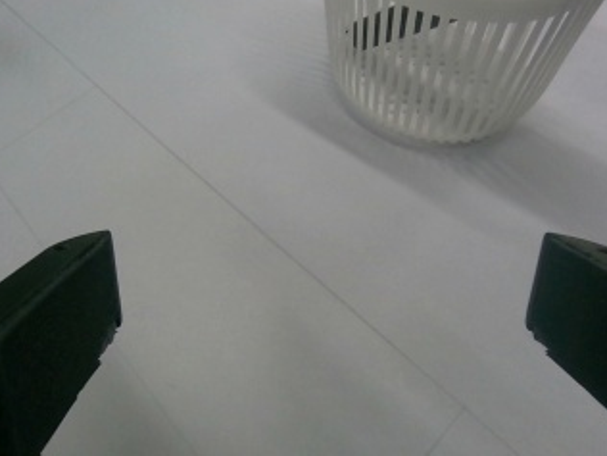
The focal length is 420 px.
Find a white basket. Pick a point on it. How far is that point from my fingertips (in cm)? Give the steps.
Where the fingertips would meet: pixel (316, 256), depth ≈ 11.2 cm
White basket: pixel (446, 60), depth ≈ 18.5 cm
Ahead = object depth - fingertip depth = 18.5 - 11.2 = 7.3 cm
Right of the fingertips ≈ 6.4 cm
Down from the fingertips ≈ -8.2 cm
Total distance = sqrt(ahead^2 + right^2 + down^2) = sqrt(7.3^2 + 6.4^2 + (-8.2)^2) = 12.7 cm
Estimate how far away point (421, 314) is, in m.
0.190
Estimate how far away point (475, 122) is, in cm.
21.3
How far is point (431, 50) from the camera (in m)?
0.188
